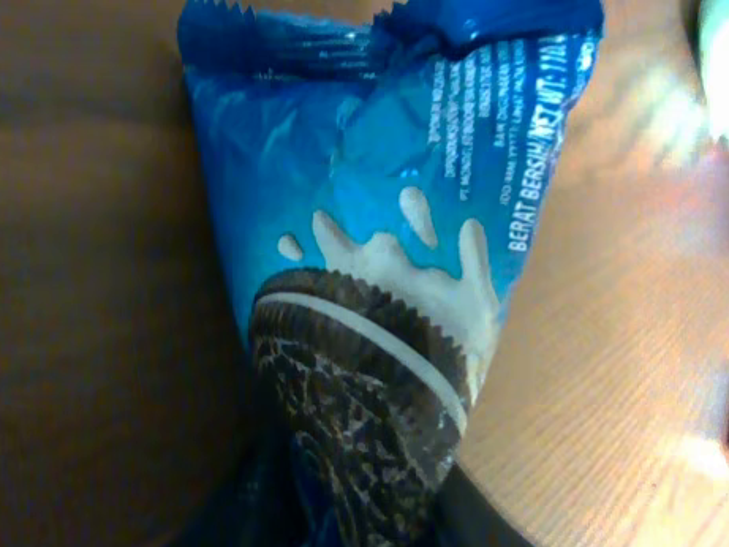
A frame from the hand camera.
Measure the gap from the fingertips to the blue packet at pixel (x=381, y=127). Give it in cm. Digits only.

6.4

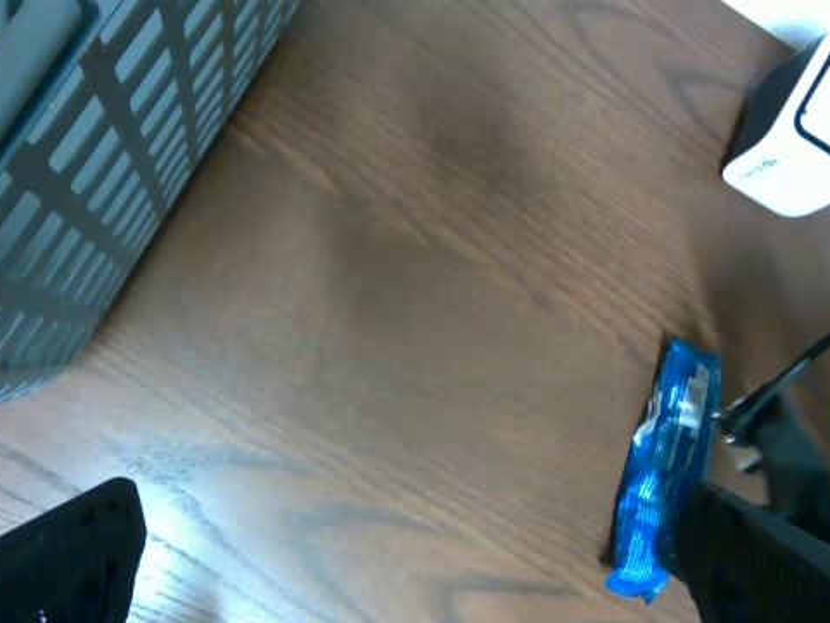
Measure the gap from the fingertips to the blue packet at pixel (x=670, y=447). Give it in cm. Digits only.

39.8

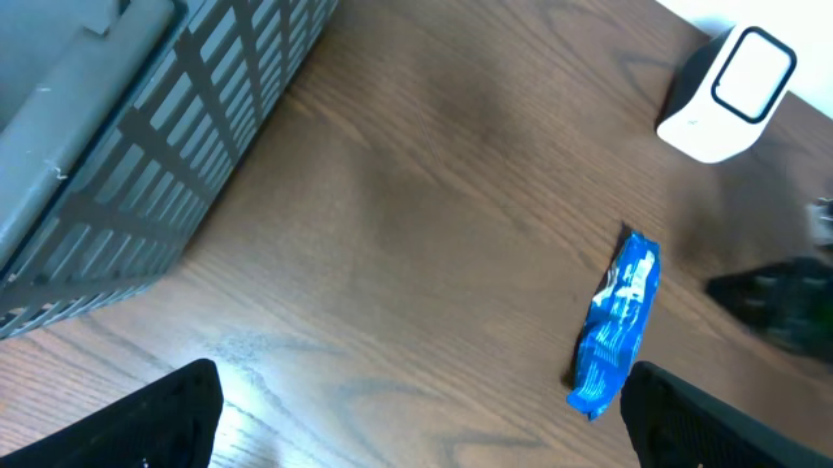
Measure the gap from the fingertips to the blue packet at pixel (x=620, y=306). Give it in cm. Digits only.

41.1

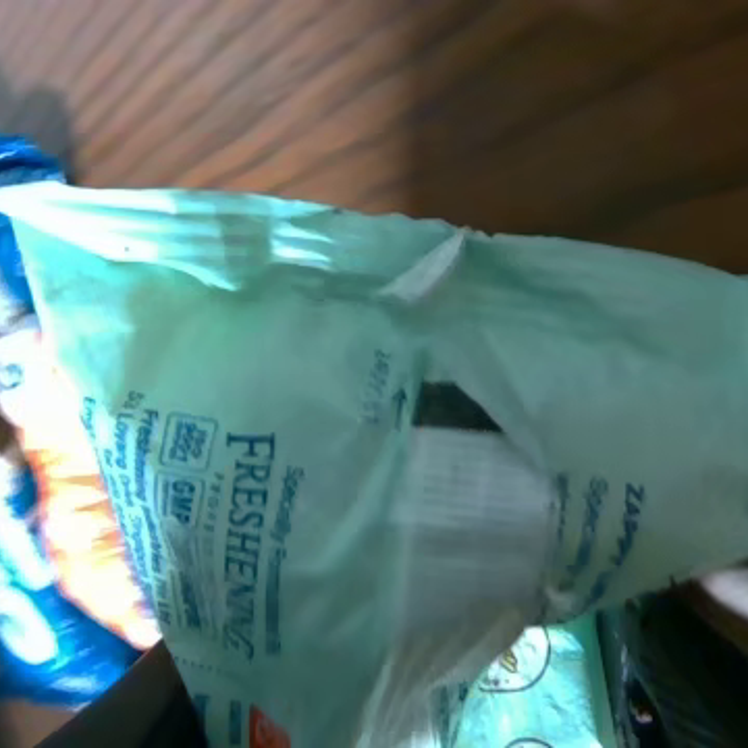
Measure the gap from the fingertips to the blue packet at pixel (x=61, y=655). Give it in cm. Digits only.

15.9

